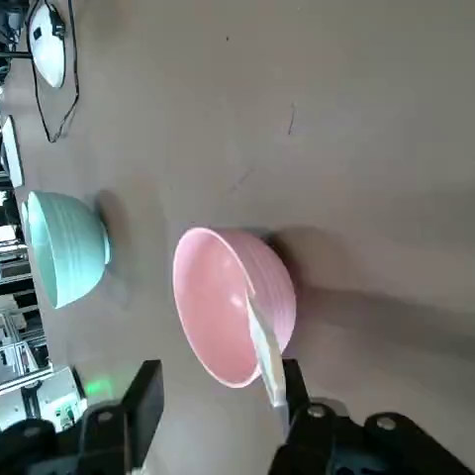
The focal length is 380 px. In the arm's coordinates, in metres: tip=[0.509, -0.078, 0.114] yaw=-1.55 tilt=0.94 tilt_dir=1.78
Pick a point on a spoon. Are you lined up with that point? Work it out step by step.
Spoon: pixel (262, 341)
Where the gripper would land if it went straight down: (266, 354)
Gap right in the image ≈ -0.007 m
Gap up in the image ≈ 0.002 m
Image right, in the arm's axes = (cos(yaw), sin(yaw)) = (cos(-1.55), sin(-1.55)) = (0.021, -1.000)
Image up, in the arm's axes = (-sin(yaw), cos(yaw)) = (1.000, 0.021)
Move = gap right × image right + gap up × image up = -0.007 × (0.021, -1.000) + 0.002 × (1.000, 0.021) = (0.002, 0.007) m
Target = tip + move = (0.509, -0.078) + (0.002, 0.007) = (0.511, -0.071) m
Length of the move = √(0.002² + 0.007²) = 0.007 m
Lined up (within 0.02 m)? 0.007 < 0.02, so yes
